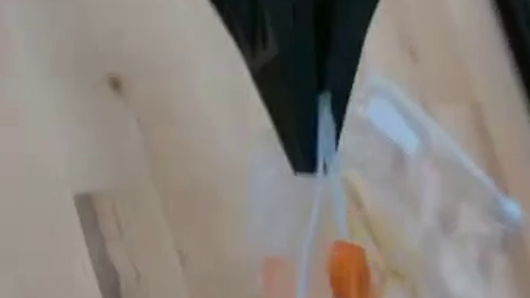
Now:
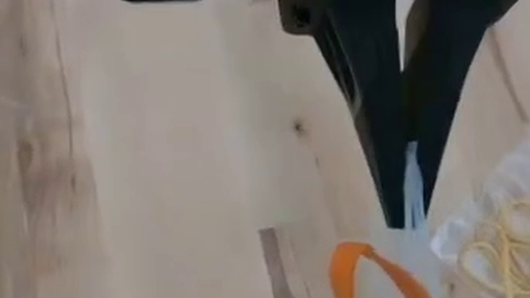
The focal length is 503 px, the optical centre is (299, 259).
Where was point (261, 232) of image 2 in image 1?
[77, 198]
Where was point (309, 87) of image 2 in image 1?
[127, 41]
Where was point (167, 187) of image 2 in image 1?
out of view
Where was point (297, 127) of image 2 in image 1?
[114, 84]
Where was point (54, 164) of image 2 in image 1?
out of view
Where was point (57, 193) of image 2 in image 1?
out of view
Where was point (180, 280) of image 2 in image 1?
out of view
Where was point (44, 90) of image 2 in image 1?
out of view
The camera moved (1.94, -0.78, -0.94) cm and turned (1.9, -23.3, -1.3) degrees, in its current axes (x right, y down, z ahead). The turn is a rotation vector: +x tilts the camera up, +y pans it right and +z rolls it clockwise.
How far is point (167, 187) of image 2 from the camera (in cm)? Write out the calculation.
Same point in image 1: out of view, so can't triangulate
Estimated depth ~ 30.2 cm
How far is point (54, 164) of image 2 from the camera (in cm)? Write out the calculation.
Same point in image 1: out of view, so can't triangulate
Estimated depth ~ 30.4 cm
